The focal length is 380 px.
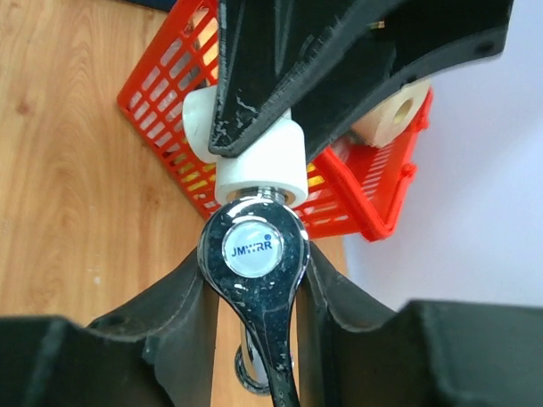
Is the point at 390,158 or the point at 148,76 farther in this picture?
the point at 390,158

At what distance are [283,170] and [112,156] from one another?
1.217 ft

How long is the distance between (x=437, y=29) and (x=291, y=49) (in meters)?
0.07

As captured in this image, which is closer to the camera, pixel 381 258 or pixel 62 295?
pixel 62 295

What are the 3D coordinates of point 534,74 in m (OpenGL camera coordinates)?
(0.433, 0.214, -0.644)

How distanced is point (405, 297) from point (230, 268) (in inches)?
26.17

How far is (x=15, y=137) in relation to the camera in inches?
14.88

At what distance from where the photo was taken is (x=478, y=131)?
2.251 ft

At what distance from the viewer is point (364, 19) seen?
0.13 meters

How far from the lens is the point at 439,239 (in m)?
0.69

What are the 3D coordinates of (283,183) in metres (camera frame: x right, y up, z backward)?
(0.004, 0.008, -0.141)

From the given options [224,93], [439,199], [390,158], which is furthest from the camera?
[439,199]

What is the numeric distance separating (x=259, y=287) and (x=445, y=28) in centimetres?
13.3

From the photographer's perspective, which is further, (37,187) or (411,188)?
(411,188)

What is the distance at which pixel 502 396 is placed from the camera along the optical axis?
0.101 ft

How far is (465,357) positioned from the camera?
34 mm

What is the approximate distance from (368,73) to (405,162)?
0.36m

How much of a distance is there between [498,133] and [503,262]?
21.9 cm

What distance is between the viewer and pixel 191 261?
118mm

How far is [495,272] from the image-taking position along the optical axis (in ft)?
2.03

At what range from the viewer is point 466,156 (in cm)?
69.1

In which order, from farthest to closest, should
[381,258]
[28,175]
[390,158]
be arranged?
[381,258] > [390,158] > [28,175]

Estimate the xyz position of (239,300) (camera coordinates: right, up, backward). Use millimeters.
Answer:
(-9, -28, -109)
